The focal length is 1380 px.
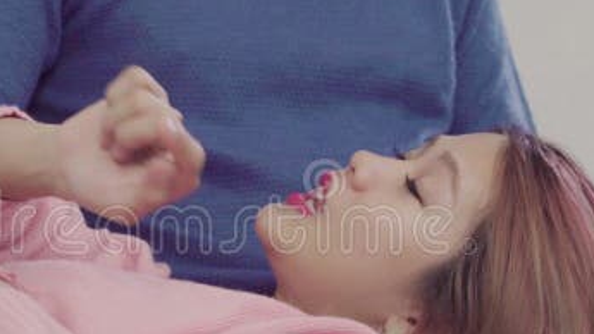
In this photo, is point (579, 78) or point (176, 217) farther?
point (579, 78)

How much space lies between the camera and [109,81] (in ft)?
4.45

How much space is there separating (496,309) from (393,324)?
3.5 inches

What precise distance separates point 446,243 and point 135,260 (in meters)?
0.28

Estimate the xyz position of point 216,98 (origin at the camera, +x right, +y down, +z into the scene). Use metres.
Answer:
(-0.08, -0.07, 1.38)

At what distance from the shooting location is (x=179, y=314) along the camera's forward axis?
1.05 metres

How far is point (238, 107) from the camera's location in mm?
1381

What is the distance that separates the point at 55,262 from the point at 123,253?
0.43ft

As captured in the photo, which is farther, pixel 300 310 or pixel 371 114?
pixel 371 114

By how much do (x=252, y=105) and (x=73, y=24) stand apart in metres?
0.19

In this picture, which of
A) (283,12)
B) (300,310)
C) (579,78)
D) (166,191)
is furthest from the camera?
(579,78)

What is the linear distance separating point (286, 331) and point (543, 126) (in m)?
0.81

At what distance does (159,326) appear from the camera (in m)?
1.04

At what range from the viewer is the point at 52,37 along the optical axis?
1.35m

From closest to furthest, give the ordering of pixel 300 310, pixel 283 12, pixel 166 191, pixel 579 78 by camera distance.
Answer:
pixel 166 191
pixel 300 310
pixel 283 12
pixel 579 78

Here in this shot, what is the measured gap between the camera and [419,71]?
58.2 inches

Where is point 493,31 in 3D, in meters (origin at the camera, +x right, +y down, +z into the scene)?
(0.22, -0.15, 1.59)

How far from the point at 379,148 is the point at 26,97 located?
37 cm

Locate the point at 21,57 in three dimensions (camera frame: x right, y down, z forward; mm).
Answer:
(-259, -103, 1291)

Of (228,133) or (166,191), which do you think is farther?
(228,133)

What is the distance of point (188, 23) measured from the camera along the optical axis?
1368 millimetres

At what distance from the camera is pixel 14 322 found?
0.94 m

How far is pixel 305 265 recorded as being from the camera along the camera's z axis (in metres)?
1.19
